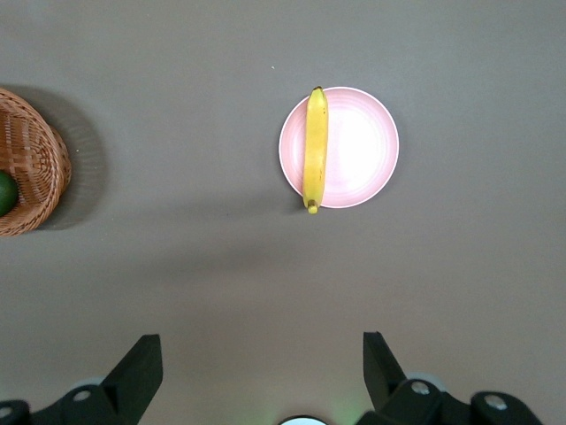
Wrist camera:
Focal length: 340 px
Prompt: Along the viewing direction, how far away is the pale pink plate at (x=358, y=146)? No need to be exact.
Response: Estimated at 58 centimeters.

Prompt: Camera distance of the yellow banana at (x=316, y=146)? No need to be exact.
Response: That's 51 centimeters.

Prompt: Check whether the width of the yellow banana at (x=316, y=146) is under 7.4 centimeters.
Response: yes

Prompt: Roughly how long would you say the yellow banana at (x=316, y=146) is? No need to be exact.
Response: About 19 centimeters, I think.

